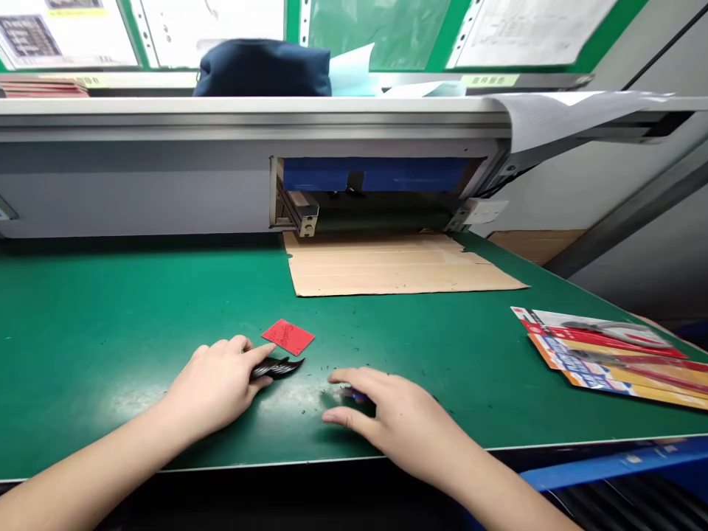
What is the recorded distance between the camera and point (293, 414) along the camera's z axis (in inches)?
11.09

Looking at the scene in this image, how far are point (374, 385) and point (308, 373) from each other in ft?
0.382

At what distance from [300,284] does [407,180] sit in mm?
494

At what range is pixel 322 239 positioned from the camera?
68.7 centimetres

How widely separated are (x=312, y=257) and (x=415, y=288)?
0.802ft

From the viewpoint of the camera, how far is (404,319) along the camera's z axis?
0.478 m

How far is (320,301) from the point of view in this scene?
0.464 meters

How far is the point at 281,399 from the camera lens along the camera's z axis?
0.954 feet

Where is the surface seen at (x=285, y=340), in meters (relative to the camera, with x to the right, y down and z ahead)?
(-0.108, 0.162, 0.363)

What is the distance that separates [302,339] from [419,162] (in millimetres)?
641

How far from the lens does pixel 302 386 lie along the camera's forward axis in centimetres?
31.4

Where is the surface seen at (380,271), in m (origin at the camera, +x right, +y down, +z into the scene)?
(0.054, 0.019, 0.587)

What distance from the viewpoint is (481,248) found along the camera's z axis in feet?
2.604

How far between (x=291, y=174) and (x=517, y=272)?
62.9 cm

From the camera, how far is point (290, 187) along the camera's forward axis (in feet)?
2.052

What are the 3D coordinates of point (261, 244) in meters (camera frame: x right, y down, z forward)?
(-0.260, -0.079, 0.624)

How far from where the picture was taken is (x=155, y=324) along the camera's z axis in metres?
0.327
